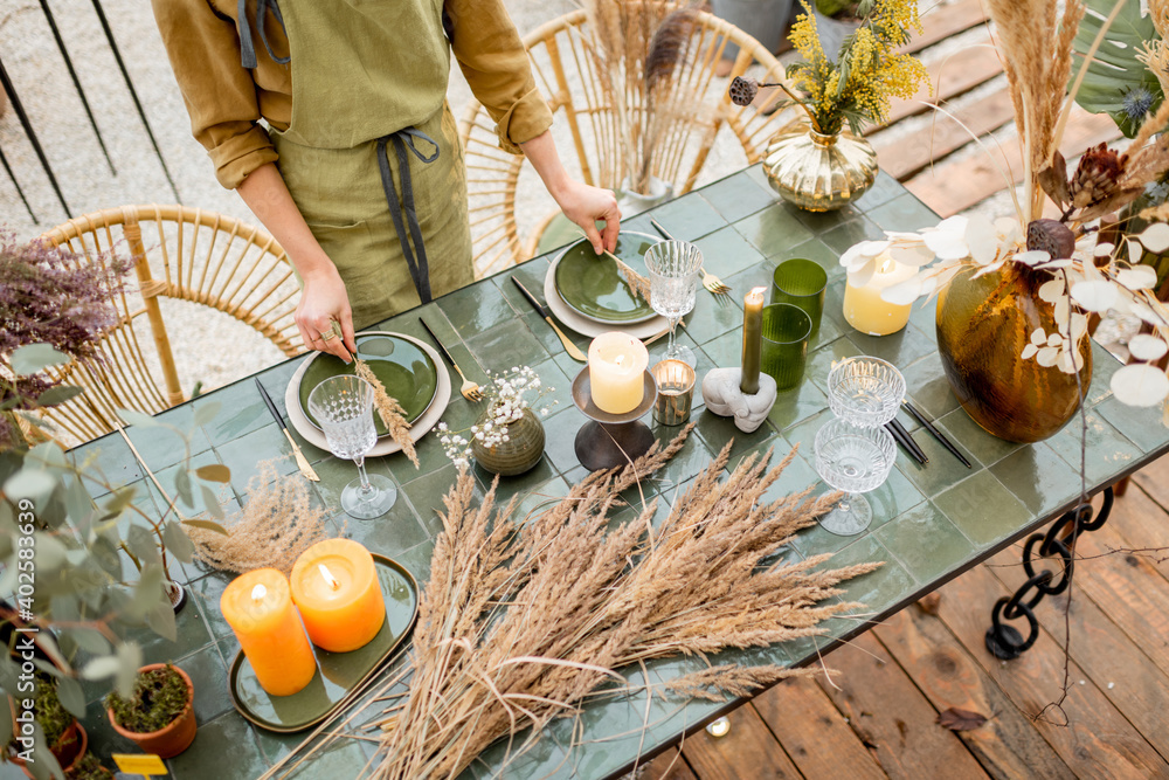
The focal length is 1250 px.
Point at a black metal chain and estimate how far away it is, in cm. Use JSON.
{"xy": [1042, 579], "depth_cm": 200.5}
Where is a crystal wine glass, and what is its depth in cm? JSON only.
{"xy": [353, 441], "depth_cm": 160.3}
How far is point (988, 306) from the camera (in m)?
1.613
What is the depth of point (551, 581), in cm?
149.4
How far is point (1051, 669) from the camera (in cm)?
222.5
